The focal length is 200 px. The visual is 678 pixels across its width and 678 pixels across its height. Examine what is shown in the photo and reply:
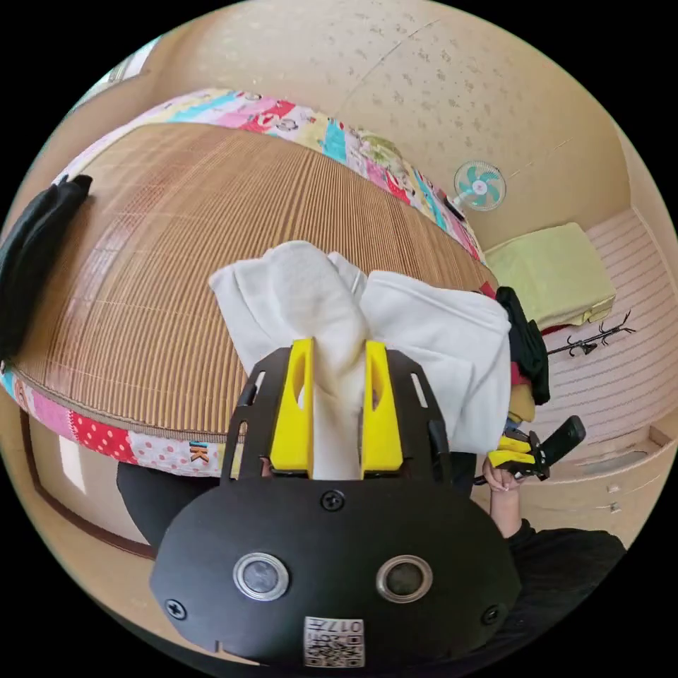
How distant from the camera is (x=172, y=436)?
0.161 metres

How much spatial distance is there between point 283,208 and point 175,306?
0.956ft

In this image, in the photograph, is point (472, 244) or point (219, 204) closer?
point (219, 204)

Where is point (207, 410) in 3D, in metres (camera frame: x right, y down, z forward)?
(-0.153, 0.074, 0.192)

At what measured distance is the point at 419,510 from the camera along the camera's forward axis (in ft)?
0.139

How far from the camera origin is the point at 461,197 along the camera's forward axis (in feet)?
3.465

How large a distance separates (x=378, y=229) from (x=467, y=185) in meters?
1.171

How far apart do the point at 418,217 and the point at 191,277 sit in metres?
0.853

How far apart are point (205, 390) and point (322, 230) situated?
1.213 feet

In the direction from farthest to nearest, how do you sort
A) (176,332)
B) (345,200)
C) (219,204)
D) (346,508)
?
(345,200), (219,204), (176,332), (346,508)

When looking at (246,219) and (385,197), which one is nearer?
(246,219)

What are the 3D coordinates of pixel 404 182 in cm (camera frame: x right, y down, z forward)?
(33.9, -87.2, 82.1)

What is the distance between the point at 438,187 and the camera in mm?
1195

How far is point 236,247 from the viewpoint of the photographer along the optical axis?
27.2cm

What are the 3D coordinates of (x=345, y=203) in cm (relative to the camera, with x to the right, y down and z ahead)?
(1.2, -39.4, 46.8)

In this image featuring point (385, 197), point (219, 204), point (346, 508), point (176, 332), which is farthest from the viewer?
point (385, 197)

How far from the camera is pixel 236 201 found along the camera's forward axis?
29.4 cm

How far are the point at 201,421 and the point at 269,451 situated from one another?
0.184 meters

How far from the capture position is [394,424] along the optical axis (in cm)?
7.5

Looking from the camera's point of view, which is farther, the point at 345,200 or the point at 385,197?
the point at 385,197

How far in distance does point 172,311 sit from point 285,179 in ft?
1.372

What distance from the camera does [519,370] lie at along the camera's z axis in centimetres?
49.1

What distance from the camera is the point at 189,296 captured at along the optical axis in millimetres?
217
